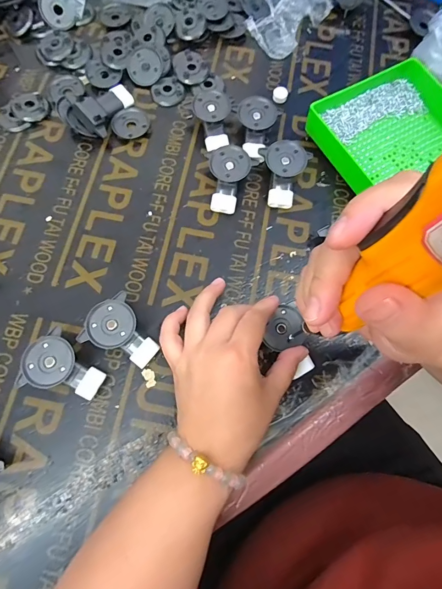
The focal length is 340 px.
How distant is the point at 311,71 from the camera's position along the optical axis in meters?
0.44

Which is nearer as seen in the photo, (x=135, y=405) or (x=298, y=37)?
(x=135, y=405)

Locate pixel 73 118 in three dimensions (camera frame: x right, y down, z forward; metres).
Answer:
(-0.165, -0.196, 0.384)

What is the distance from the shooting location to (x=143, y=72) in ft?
1.38

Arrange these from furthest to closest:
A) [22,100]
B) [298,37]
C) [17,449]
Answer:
[298,37], [22,100], [17,449]

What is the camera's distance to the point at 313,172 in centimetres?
39.1

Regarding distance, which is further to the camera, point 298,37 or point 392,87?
point 298,37

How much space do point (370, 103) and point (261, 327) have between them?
30.9 cm

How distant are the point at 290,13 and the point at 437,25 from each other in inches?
6.88

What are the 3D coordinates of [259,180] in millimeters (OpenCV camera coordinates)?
(43, -128, 386)

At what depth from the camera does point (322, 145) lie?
1.248 ft

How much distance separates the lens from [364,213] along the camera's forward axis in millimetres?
151

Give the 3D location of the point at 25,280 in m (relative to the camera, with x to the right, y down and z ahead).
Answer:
(-0.195, -0.014, 0.344)

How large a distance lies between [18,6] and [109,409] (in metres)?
0.51

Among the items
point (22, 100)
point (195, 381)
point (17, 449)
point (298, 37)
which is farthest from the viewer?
point (298, 37)

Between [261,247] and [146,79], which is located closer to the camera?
[261,247]

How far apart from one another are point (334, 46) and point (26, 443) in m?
0.58

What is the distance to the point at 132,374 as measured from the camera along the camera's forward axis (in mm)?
319

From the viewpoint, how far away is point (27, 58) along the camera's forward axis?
0.43m

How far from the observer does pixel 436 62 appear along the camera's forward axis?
38.3cm

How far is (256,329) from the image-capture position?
27.1 centimetres

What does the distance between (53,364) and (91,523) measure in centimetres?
13.4

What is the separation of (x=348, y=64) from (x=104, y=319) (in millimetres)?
434
